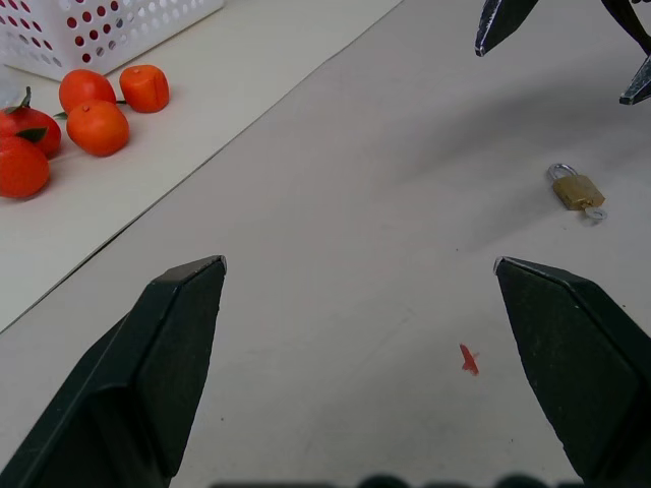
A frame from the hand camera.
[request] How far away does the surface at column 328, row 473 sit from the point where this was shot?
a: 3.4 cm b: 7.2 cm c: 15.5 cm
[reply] c
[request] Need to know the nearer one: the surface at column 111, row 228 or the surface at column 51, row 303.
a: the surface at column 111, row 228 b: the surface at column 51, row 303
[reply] b
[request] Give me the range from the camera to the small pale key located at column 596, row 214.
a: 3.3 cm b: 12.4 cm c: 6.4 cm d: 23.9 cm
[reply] d
